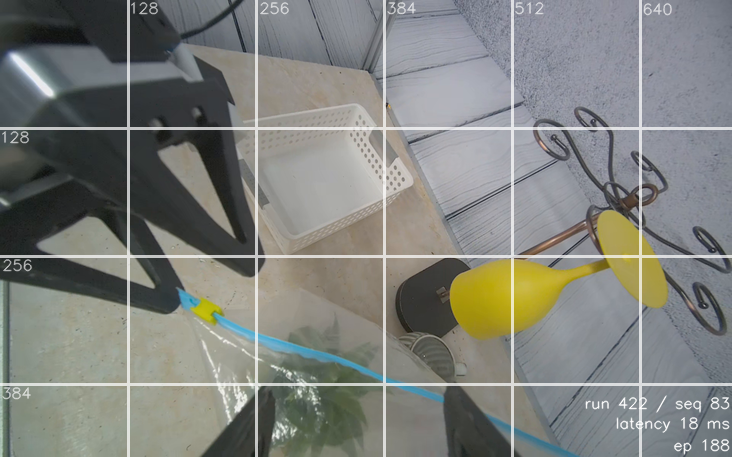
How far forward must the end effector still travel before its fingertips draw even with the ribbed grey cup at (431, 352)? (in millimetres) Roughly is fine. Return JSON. {"estimate_mm": 213}
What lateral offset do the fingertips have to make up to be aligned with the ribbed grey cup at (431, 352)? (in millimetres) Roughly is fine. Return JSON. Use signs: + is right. {"right_mm": 103}
